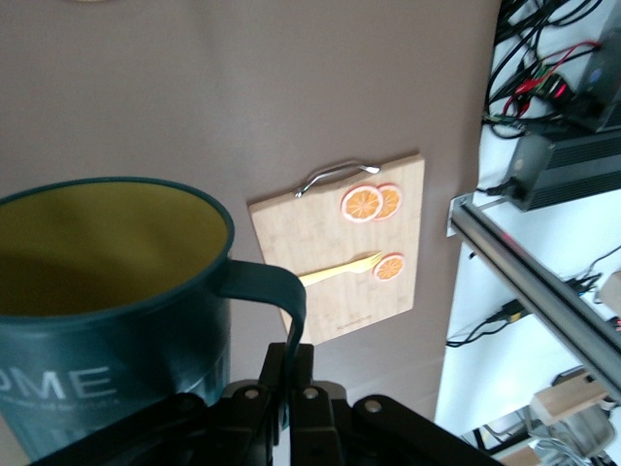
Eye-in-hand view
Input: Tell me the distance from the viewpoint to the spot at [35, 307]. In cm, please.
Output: approximately 14.3 centimeters
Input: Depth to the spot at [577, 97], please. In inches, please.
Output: approximately 20.8 inches
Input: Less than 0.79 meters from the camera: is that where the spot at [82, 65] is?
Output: yes
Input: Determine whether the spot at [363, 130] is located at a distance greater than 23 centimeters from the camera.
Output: yes
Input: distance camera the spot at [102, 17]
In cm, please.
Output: approximately 30.8 centimeters
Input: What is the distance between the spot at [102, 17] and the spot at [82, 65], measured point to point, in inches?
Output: approximately 1.7 inches
